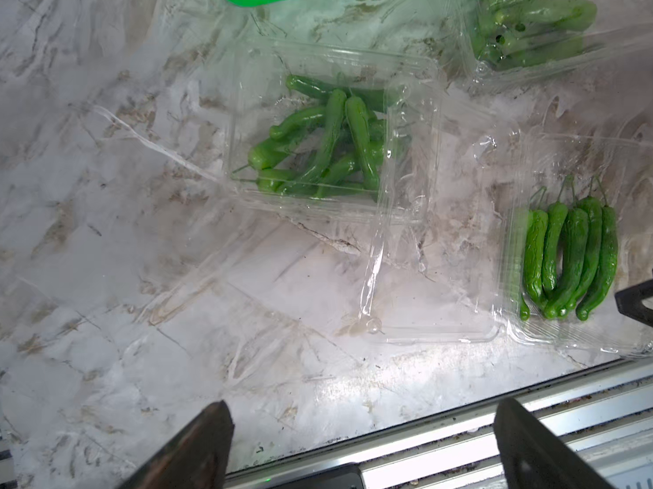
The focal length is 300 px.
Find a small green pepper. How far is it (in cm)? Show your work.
Location: (309, 118)
Edges: (269, 130), (324, 115)
Size in the image = sqrt((324 - 269)^2 + (130 - 115)^2) = 57 px
Real size ≈ 5.0 cm
Distance from the camera = focal length * real size / size in the image = 300 * 5.0 / 57 = 26.3 cm
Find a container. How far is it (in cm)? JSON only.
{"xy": [542, 22], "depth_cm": 27.4}
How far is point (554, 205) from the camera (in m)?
0.291
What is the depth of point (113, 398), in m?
0.289
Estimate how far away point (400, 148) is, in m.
0.304
